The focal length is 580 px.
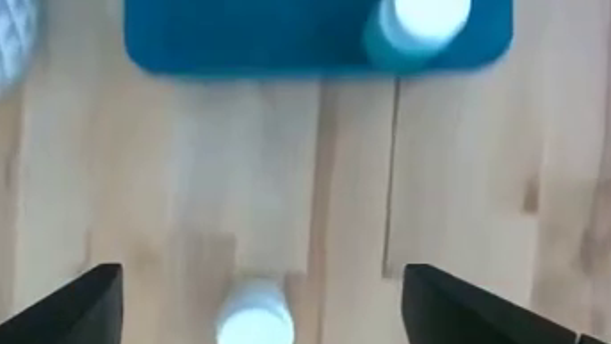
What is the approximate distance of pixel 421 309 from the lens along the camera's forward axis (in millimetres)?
103

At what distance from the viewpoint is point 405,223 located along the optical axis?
35.3 cm

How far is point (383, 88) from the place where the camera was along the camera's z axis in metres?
0.35

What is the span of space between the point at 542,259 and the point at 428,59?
144mm

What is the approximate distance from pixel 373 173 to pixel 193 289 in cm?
12.7

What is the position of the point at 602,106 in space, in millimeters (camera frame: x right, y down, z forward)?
(170, -38, 364)

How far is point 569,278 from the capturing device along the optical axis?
1.185ft

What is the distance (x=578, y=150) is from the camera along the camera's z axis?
14.27 inches

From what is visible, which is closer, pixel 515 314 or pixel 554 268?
pixel 515 314

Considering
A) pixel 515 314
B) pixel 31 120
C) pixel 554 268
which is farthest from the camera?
pixel 554 268

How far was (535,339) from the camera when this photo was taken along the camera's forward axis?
7.8cm

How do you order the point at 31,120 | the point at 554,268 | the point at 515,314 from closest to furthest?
the point at 515,314 → the point at 31,120 → the point at 554,268

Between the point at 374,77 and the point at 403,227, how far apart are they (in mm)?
90

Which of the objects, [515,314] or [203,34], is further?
[203,34]

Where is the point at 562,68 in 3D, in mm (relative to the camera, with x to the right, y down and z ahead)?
(147, -60, 362)

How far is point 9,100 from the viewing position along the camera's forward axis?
0.33 m

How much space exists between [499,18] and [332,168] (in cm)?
11.8

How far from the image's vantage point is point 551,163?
0.36 m

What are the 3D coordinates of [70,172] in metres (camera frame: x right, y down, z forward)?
(-0.142, 0.000, 0.336)

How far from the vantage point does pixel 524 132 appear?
0.36 metres

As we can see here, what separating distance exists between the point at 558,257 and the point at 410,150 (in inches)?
4.20

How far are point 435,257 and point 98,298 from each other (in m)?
0.29

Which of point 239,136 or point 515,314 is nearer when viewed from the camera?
point 515,314
